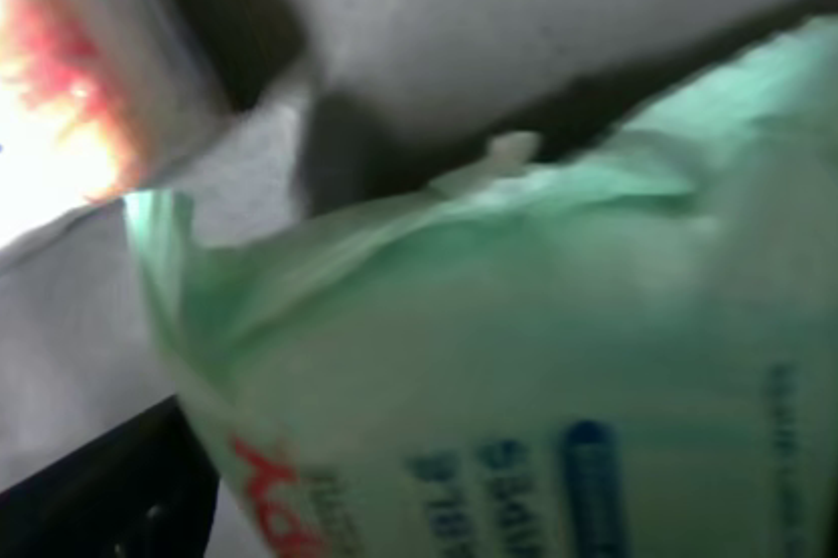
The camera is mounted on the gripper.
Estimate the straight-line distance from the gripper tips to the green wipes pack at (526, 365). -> Something like 4.4cm.
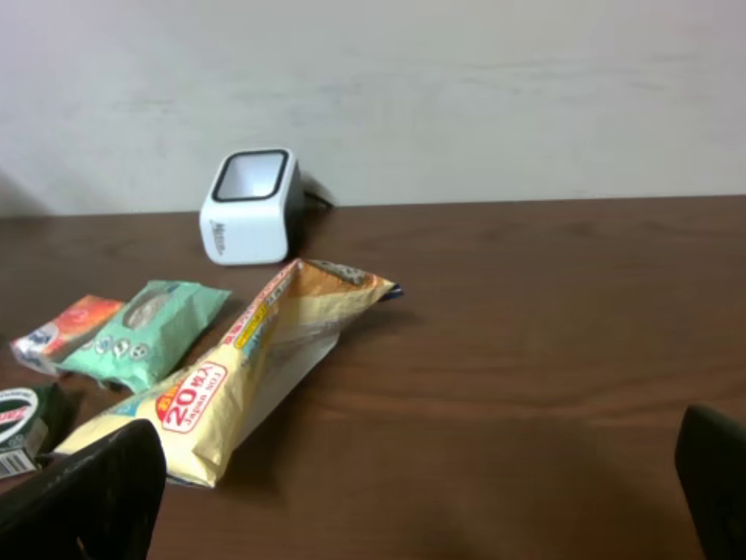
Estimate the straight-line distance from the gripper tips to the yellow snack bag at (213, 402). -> Something like 18.4cm.
